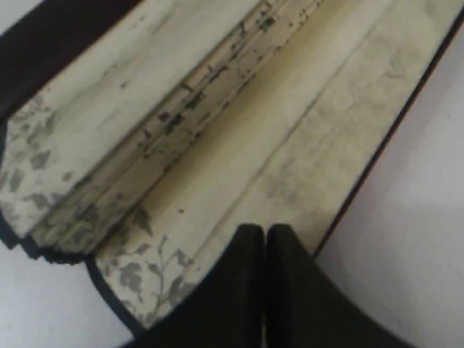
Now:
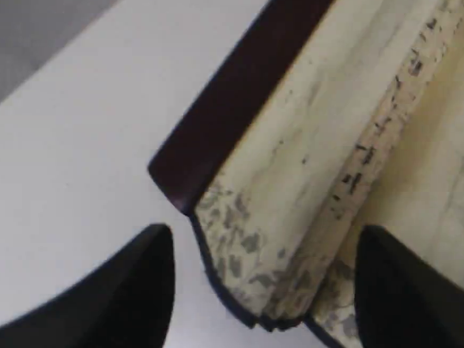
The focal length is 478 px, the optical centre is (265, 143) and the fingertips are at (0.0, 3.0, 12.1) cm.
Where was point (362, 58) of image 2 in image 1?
out of view
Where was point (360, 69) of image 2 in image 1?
[208, 5]
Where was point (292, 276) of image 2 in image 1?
[74, 205]
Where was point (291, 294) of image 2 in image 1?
[69, 225]
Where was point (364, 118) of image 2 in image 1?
[197, 56]
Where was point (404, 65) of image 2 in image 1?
[253, 14]
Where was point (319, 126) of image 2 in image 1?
[152, 55]
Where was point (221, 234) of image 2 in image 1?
[20, 148]
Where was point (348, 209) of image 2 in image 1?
[160, 151]
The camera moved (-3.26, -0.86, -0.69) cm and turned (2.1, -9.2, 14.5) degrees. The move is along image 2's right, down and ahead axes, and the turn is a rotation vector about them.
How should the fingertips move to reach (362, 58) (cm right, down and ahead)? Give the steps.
Match in image 1: out of view, so can't triangulate
Depth by eye ≈ 15.6 cm
Right of the camera = (x − centre x) × depth ÷ focal length = (362 − 265) × 15.6 ÷ 478 = 3.2 cm
Down from the camera = (y − centre y) × depth ÷ focal length = (58 − 143) × 15.6 ÷ 478 = -2.8 cm
Offset = (right, down, depth) − fingertips = (3.2, -2.8, 15.6) − (0.0, 3.0, 12.1) = (3.2, -5.8, 3.5) cm
Between the fingers? no
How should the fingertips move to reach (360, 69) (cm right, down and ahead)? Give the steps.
Match in image 1: (208, 5)
Lens distortion: small
Corrected for the turn = (208, 5) rotated by (-2.1, 9.2, -14.5) degrees = (255, 34)
Shift in x = 255 − 360 = -105 px
Pixels from centre = 255 − 265 = -10 px
Depth = (focal length × move right − pixels from centre × move ahead) ÷ shift = (478 × (-3.26) − (-10) × (-0.69)) ÷ (-105) = (-1558.28 − 6.9) ÷ (-105) = -1565.18 ÷ (-105) = 14.9 cm
Right of the camera = (x − centre x) × depth ÷ focal length = (360 − 265) × 14.9 ÷ 478 = 3.0 cm
Down from the camera = (y − centre y) × depth ÷ focal length = (69 − 143) × 14.9 ÷ 478 = -2.3 cm
Offset = (right, down, depth) − fingertips = (3.0, -2.3, 14.9) − (0.0, 3.0, 12.1) = (3.0, -5.3, 2.8) cm
Between the fingers? no
